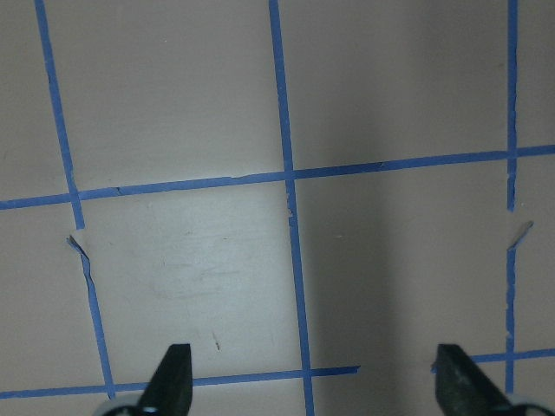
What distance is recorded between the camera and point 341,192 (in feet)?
1.454

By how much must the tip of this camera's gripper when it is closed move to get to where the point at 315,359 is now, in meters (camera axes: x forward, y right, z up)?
(0.321, 0.029, -0.124)

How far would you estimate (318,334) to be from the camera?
1.559 feet

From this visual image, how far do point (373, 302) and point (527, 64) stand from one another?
0.303m

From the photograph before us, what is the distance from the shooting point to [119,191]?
1.467 feet

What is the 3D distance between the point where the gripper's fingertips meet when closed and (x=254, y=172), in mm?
299

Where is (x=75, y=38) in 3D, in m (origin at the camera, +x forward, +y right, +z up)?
(0.418, -0.215, 0.176)

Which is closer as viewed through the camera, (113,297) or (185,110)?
(185,110)

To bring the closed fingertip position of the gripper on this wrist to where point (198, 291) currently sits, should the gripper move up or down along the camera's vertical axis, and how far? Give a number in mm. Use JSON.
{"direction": "down", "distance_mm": 40}

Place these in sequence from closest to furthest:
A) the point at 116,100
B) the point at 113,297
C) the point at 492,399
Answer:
1. the point at 492,399
2. the point at 116,100
3. the point at 113,297

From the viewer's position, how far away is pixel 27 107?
16.98 inches

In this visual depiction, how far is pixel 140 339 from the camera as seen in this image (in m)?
0.480

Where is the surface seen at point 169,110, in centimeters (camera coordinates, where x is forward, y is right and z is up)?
(42.9, -12.0, 10.4)

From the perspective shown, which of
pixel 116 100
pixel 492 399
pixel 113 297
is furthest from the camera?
pixel 113 297

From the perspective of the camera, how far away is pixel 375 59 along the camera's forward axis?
1.367ft

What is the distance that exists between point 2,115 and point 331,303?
0.421 metres

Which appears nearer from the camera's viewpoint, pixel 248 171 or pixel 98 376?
pixel 248 171

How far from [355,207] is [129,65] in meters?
0.285

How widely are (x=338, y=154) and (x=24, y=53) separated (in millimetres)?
350

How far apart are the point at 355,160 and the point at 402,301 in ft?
0.568

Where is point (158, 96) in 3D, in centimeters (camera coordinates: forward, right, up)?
(42.7, -13.1, 11.8)

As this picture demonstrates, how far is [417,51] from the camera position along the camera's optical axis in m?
0.415

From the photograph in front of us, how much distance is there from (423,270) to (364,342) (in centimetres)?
11.0

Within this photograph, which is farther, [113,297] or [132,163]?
[113,297]

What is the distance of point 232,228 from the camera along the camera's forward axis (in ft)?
1.486

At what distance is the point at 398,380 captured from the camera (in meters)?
0.485

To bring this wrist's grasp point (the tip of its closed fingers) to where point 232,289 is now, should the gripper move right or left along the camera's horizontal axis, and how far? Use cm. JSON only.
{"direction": "left", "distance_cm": 6.8}
